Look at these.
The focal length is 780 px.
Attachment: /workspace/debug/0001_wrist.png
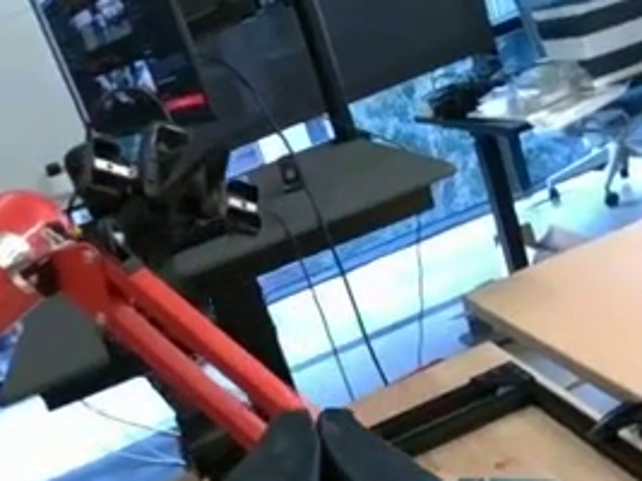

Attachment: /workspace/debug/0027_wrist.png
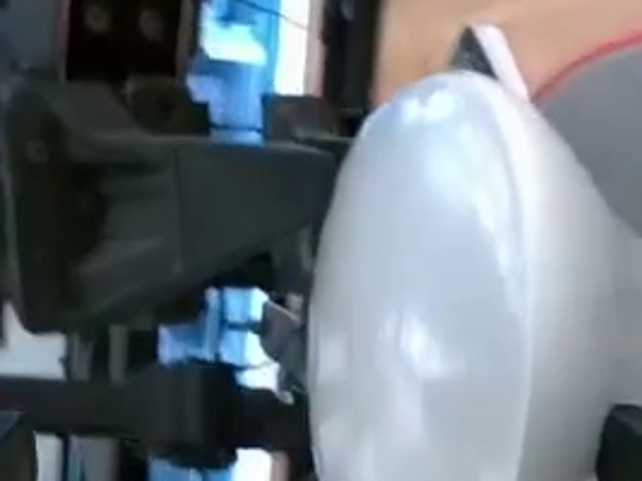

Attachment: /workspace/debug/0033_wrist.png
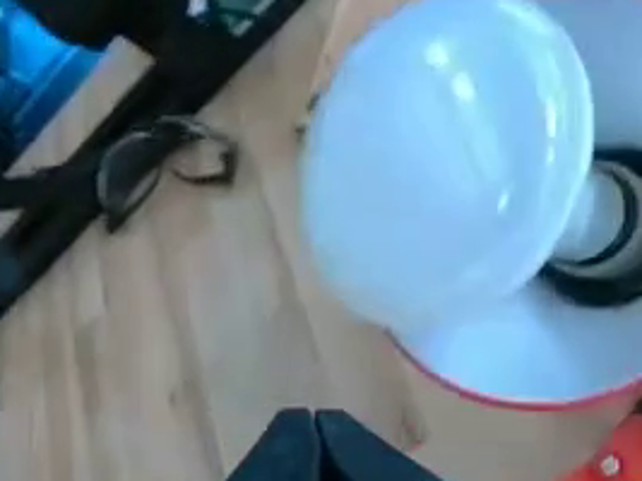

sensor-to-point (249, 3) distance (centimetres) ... 59
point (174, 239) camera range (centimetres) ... 57
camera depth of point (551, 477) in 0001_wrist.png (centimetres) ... 81
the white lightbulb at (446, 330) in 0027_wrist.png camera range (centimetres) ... 11
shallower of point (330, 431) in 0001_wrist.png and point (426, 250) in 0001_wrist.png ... point (330, 431) in 0001_wrist.png
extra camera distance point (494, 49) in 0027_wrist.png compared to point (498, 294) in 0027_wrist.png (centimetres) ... 34
